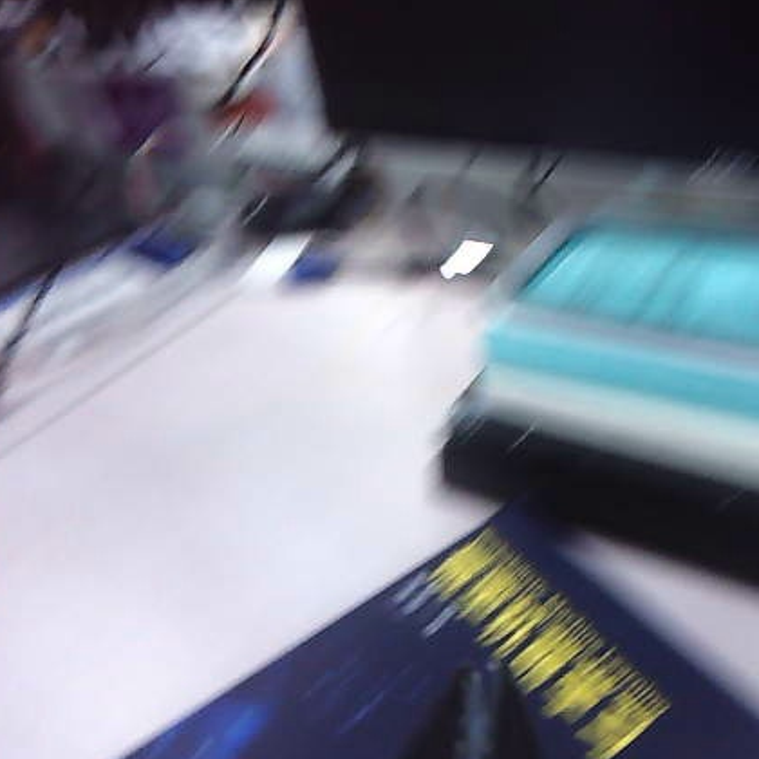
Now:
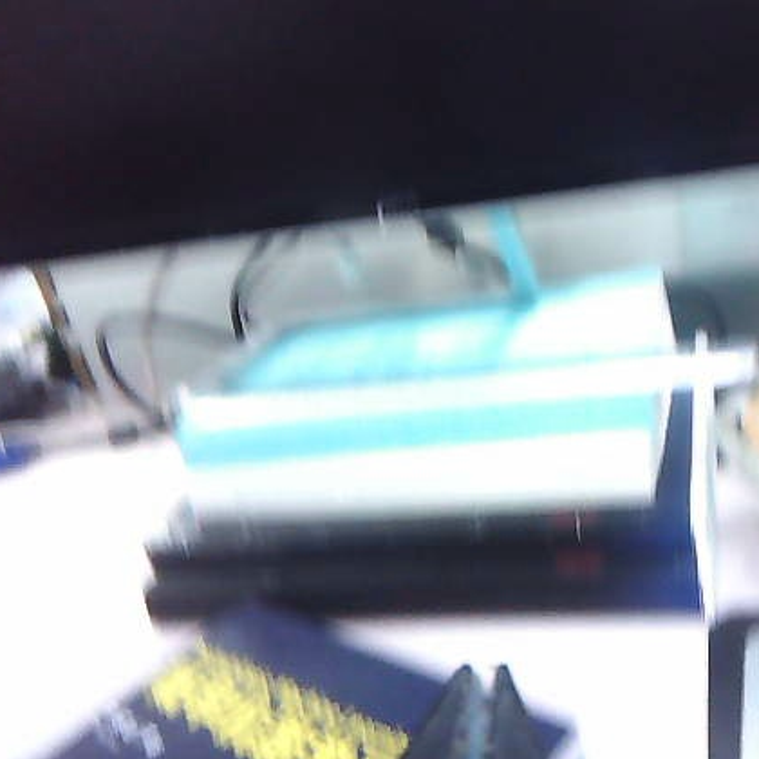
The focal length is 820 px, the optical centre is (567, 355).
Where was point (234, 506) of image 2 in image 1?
[516, 404]
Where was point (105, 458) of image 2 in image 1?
[391, 288]
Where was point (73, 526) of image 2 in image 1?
[368, 357]
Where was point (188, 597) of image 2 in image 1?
[471, 472]
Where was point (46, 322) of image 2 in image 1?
hidden
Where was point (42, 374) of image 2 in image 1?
[340, 190]
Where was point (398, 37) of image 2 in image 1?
out of view
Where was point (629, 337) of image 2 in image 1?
out of view
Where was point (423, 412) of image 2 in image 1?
[705, 375]
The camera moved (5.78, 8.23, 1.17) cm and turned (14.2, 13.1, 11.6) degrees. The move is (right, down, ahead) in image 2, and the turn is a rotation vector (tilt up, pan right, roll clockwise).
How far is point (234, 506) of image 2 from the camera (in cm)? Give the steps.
In image 1: (516, 404)
Lens distortion: small
Corrected for the turn = (516, 404) rotated by (-14.2, -13.1, -11.6) degrees = (349, 652)
Shift in y = 652 − 506 = 146 px
Pixels from centre = 652 − 355 = 297 px
Depth = (focal length × move down − pixels from centre × move ahead) ÷ shift = (820 × 8.23 − 297 × 1.17) ÷ 146 = (6748.6 − 347.49) ÷ 146 = 6401.11 ÷ 146 = 43.8 cm
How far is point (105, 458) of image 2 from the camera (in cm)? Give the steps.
In image 1: (391, 288)
Lens distortion: small
Corrected for the turn = (391, 288) rotated by (-14.2, -13.1, -11.6) degrees = (187, 556)
Shift in y = 556 − 458 = 98 px
Pixels from centre = 556 − 355 = 201 px
Depth = (focal length × move down − pixels from centre × move ahead) ÷ shift = (820 × 8.23 − 201 × 1.17) ÷ 98 = (6748.6 − 235.17) ÷ 98 = 6513.43 ÷ 98 = 66.5 cm
